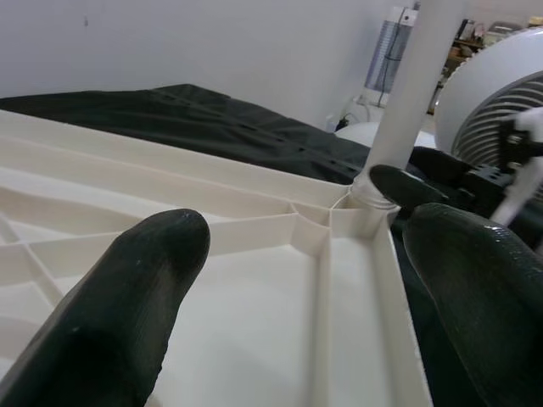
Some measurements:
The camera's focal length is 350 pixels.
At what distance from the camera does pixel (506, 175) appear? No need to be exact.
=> 245 mm.
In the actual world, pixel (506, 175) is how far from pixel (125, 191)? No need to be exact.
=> Close to 305 mm.
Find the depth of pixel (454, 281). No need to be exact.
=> Looks like 79 mm.
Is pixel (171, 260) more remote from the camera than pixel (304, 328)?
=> No.
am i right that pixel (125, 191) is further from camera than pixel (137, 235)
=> Yes.
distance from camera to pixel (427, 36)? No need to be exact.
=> Estimated at 273 mm.
